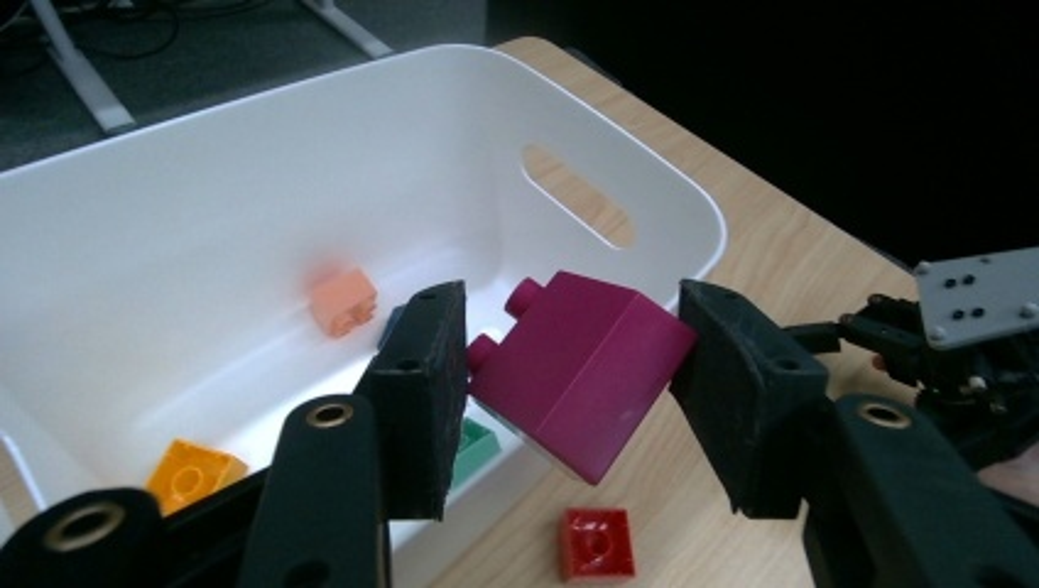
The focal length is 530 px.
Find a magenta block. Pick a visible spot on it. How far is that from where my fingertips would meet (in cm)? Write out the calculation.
Where the fingertips would meet: pixel (565, 330), depth ≈ 11.4 cm
Magenta block: pixel (572, 378), depth ≈ 9.0 cm
Forward = object depth − fingertip depth = 9.0 − 11.4 = -2.4 cm
Right of the fingertips ≈ -0.1 cm
Down from the fingertips ≈ 0.7 cm
Total distance = √(forward² + right² + down²) = √((-2.4)² + (-0.1)² + 0.7²) = 2.5 cm
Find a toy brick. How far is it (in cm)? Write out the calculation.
Position in the image: (596, 554)
Opposite edges: (559, 546), (630, 546)
Size in pixels = 630 − 559 = 71 px
True size ≈ 3.5 cm
Distance from the camera = focal length × true size ÷ size in pixels = 530 × 3.5 ÷ 71 = 26.1 cm
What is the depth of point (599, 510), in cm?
26.5
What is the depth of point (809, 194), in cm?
86.9
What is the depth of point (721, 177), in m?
0.490
